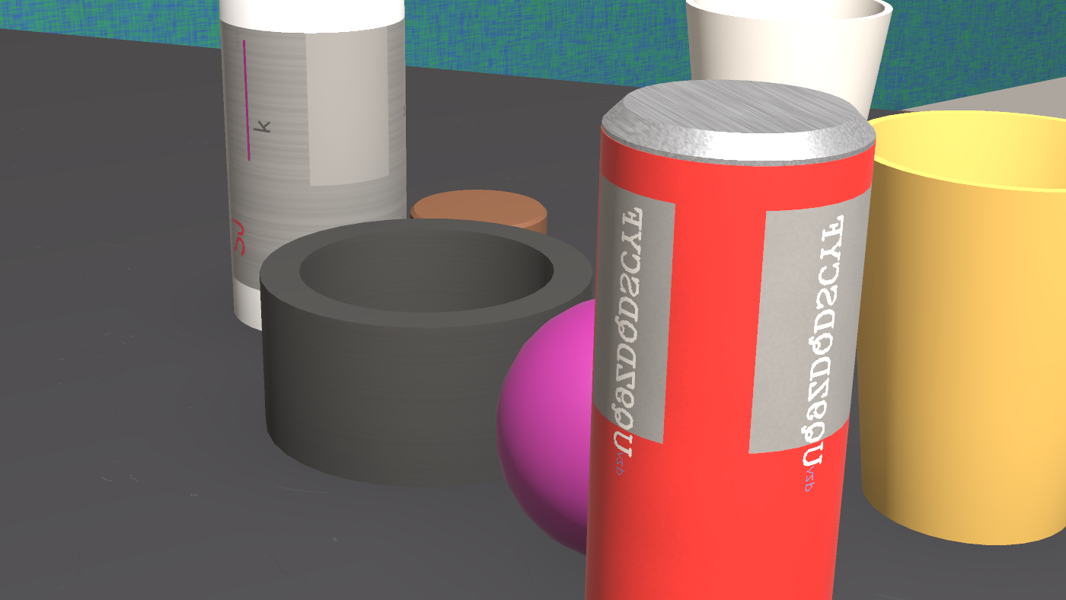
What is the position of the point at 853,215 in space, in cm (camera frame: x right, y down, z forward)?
(6.0, -1.6, 30.0)

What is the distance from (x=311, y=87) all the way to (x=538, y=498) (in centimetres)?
19.4

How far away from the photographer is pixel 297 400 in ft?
1.493

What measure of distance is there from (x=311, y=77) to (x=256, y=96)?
0.069 ft

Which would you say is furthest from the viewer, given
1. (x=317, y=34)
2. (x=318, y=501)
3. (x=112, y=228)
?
(x=112, y=228)

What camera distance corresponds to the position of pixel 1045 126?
447 mm

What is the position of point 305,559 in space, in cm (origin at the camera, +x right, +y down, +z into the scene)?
(-5.8, 6.6, 40.9)

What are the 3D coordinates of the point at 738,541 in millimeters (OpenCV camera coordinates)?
(40, 47, 313)

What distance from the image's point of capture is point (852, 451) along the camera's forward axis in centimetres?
47.6

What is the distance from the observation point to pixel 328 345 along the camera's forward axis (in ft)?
1.446

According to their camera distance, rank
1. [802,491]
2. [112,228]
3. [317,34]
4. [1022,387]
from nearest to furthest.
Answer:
[802,491] → [1022,387] → [317,34] → [112,228]

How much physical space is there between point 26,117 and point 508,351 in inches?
19.08

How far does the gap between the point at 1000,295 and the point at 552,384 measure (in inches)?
4.40

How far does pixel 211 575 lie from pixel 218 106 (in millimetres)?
505

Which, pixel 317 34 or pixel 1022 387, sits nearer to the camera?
pixel 1022 387

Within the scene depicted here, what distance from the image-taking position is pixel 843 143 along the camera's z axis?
29.4cm

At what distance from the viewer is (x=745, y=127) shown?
29.3 centimetres

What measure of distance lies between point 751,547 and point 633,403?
37 mm

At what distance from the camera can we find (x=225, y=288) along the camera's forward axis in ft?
1.963

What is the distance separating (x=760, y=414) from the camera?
304 mm

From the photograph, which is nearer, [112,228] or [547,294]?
[547,294]

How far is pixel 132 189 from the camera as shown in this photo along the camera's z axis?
71.6 centimetres
